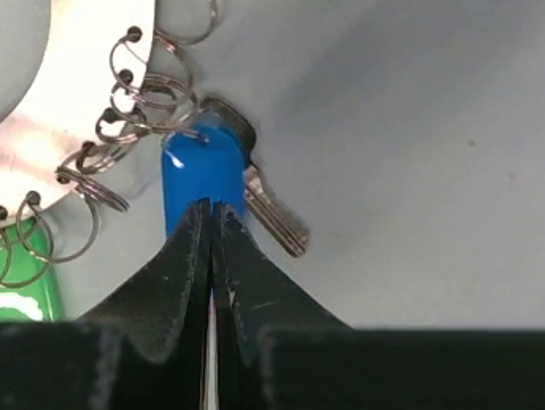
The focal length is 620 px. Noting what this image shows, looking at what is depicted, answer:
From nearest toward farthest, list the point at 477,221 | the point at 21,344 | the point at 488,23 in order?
the point at 21,344
the point at 488,23
the point at 477,221

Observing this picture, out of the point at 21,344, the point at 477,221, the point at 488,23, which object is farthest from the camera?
the point at 477,221

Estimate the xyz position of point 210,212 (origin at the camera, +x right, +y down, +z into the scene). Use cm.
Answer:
(-1.4, 0.1, 13.7)

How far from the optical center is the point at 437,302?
19.1 centimetres

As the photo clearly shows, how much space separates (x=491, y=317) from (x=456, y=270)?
19mm

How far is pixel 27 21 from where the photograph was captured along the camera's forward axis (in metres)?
0.158

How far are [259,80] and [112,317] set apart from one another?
3.85 inches

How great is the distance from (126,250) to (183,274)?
92 millimetres

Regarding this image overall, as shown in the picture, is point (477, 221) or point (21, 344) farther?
point (477, 221)

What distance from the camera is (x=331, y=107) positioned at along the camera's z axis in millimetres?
168

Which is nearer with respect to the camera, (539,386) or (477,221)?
(539,386)

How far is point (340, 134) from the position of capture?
171 millimetres

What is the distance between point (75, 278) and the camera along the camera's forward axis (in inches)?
7.52

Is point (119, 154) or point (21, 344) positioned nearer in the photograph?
point (21, 344)

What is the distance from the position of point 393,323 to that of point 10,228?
0.118m

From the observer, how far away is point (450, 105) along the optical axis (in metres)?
0.167

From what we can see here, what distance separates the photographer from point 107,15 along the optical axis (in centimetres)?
15.6

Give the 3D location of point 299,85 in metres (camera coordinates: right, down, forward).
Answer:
(0.007, -0.032, 0.165)

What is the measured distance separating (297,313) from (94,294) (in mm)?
124

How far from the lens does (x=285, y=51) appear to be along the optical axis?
162 mm

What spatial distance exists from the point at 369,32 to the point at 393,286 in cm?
7.5

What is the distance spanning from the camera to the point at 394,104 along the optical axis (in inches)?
6.58

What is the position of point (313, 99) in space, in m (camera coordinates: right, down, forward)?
(0.011, -0.029, 0.167)
